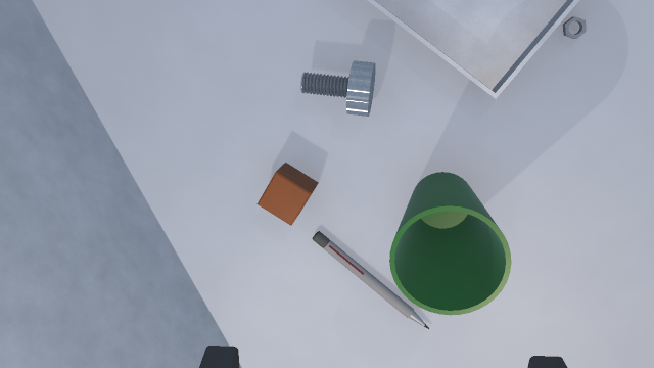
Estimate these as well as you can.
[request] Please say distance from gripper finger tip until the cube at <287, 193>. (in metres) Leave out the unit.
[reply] 0.295
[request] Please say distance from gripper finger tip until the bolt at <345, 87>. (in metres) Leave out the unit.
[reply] 0.286
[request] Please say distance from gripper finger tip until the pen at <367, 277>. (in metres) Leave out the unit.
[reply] 0.327
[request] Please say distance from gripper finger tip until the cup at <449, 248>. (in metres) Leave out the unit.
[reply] 0.285
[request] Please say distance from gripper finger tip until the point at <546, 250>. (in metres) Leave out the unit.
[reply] 0.340
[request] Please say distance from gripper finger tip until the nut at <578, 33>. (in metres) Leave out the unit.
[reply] 0.326
